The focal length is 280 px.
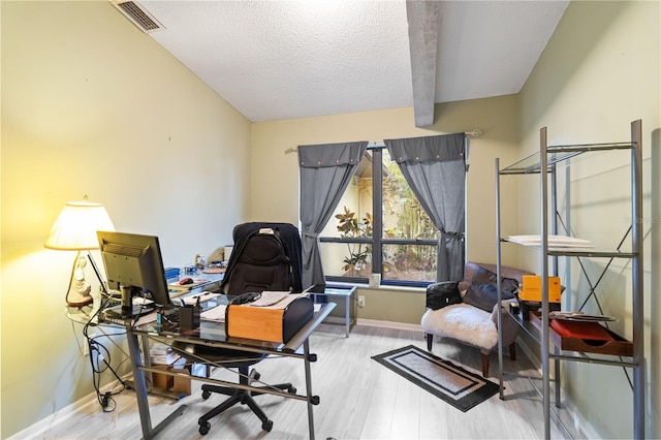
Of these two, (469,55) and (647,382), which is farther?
(469,55)

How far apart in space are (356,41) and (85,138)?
2138 millimetres

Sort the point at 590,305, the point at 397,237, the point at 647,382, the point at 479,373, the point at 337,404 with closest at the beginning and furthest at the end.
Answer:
the point at 647,382 → the point at 590,305 → the point at 337,404 → the point at 479,373 → the point at 397,237

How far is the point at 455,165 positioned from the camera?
3162 millimetres

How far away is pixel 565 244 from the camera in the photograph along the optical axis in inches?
52.8

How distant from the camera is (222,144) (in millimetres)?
3322

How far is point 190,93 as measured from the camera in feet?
9.31

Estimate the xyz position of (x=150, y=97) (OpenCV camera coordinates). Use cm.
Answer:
(-154, -104, 241)

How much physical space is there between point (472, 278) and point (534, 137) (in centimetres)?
142

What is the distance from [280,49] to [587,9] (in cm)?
209

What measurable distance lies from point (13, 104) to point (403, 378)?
3.11m

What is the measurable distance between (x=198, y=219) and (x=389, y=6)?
2.53 metres

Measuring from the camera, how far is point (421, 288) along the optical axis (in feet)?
10.9

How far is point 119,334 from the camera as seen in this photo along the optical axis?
2.13 m

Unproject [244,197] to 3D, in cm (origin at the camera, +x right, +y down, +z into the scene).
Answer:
(-115, -30, 377)

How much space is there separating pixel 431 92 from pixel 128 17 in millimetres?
2498

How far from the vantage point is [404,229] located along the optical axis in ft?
11.5

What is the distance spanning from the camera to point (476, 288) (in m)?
2.77

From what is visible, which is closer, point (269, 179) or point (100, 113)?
point (100, 113)

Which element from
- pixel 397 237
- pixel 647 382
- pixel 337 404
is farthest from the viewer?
pixel 397 237

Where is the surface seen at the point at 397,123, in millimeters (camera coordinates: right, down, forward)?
(796, -1154, 3377)

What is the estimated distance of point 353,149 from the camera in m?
3.47

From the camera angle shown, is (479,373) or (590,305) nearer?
(590,305)
